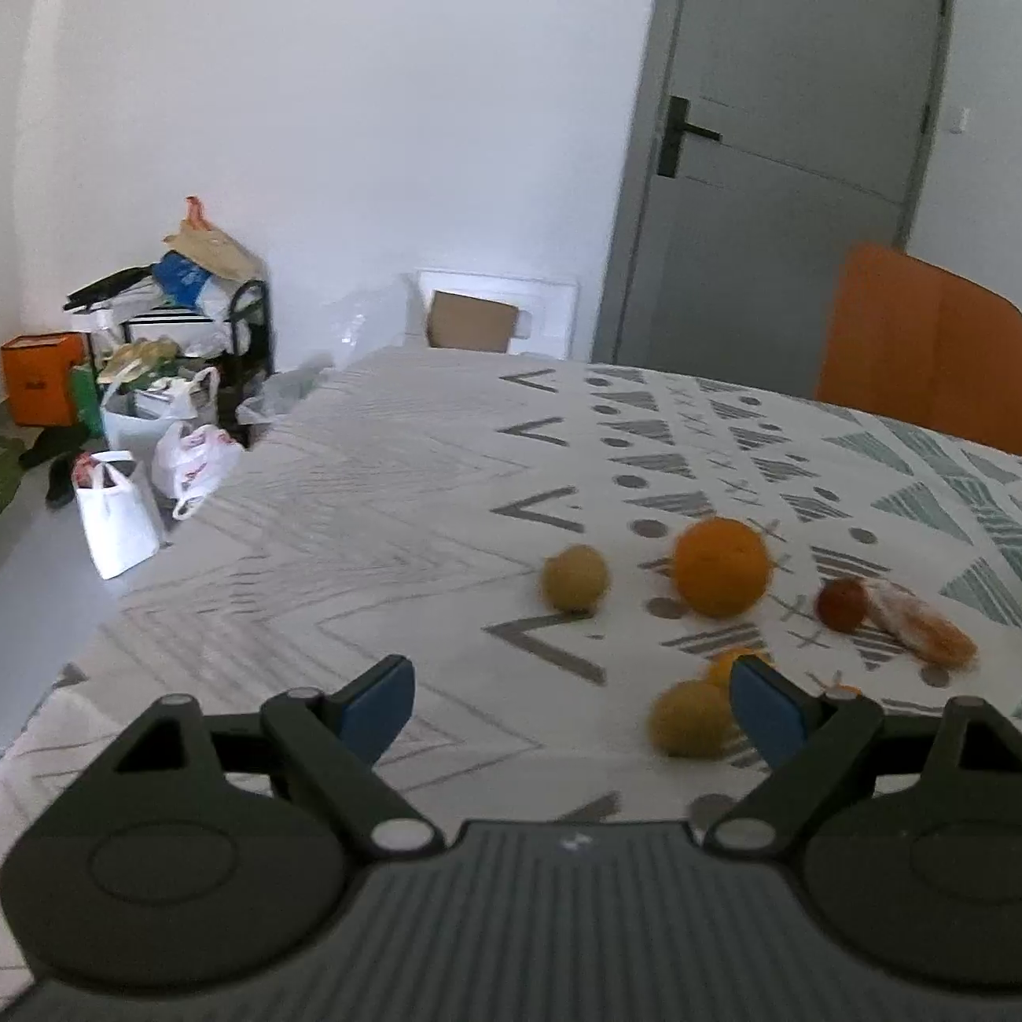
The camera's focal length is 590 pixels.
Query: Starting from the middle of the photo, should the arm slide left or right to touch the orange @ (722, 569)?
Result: right
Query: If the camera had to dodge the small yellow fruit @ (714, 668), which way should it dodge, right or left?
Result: left
